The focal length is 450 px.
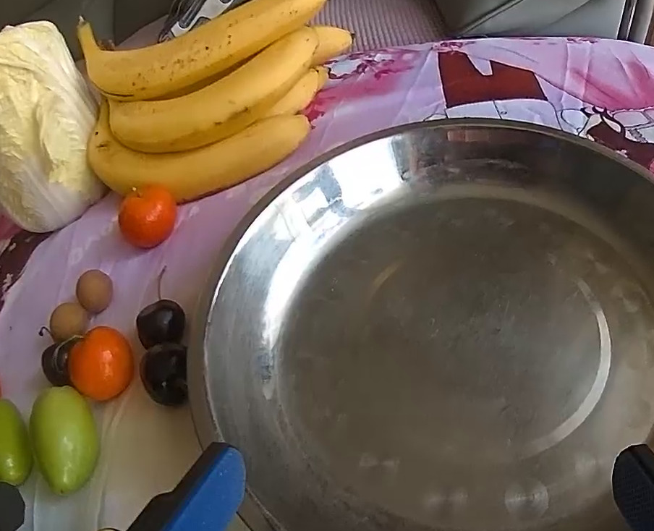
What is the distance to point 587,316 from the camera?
17.2 centimetres

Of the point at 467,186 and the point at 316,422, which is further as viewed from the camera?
the point at 467,186

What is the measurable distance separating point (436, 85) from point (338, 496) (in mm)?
310

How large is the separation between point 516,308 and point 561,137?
0.100m

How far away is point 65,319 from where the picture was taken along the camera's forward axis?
9.04 inches

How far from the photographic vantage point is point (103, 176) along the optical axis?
0.982ft

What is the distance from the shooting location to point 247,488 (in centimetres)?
13.2

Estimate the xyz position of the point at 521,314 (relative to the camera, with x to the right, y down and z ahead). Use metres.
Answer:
(0.086, 0.021, 0.183)

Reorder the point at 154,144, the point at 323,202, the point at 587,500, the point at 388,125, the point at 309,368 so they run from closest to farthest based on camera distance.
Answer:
1. the point at 587,500
2. the point at 309,368
3. the point at 323,202
4. the point at 154,144
5. the point at 388,125

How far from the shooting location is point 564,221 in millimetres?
209

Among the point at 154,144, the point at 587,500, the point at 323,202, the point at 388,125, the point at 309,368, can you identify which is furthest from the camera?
the point at 388,125

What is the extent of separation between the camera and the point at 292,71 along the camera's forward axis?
0.289 meters

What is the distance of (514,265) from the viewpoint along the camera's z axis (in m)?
0.202

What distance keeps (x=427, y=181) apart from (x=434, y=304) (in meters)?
0.077

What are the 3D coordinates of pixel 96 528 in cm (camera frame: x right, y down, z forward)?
(-11.3, 11.2, 15.8)

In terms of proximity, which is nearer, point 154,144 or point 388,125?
point 154,144

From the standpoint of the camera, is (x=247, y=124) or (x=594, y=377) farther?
(x=247, y=124)

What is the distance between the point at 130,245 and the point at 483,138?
0.232 meters

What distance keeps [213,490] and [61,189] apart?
0.966ft

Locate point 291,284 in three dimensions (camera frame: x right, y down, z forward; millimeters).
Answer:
(-17, 9, 214)

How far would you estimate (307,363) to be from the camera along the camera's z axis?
0.630 ft

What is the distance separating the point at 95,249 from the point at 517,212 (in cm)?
27.7

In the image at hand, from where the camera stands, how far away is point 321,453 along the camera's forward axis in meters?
0.163
